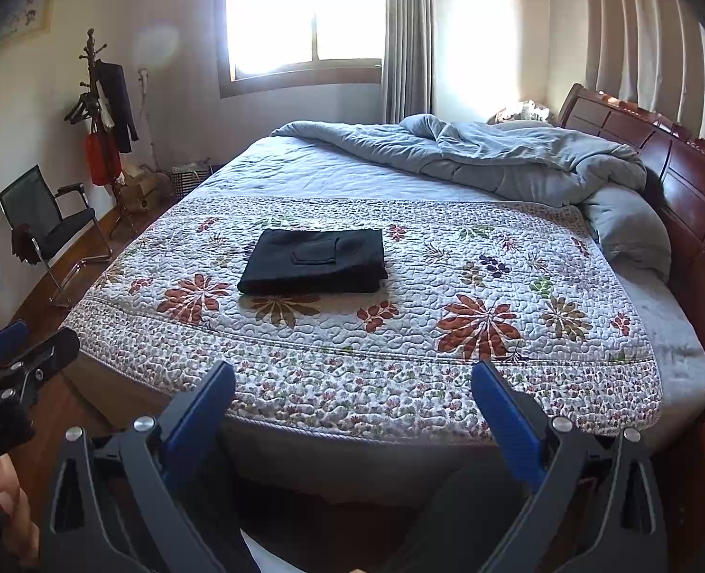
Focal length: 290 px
> Hey, which is nearer the camera, the point at [334, 500] or the point at [350, 64]?
A) the point at [334, 500]
B) the point at [350, 64]
A
> Measure how far the point at [581, 375] and the point at [334, 500] are from each other.
A) 233 mm
B) 144 mm
C) 378 mm
D) 612 mm
D
> camera to the point at [231, 273] distance pls
A) 970 mm
B) 665 mm
C) 1415 mm
D) 2064 mm
B
> Depth estimate for the point at [518, 462], please.
A) 113 mm
B) 65 mm
B
> I'd like the distance from the camera to the point at [390, 390].
A) 750 mm
B) 447 mm
C) 159 mm
D) 266 mm
B
> How far does the point at [581, 375] lie from the point of view of this shot?
A) 415 mm
B) 900 mm
A
> What depth would a depth sensor at the camera report for the point at [523, 453]?
A) 64 mm
B) 37 mm
C) 21 mm
A
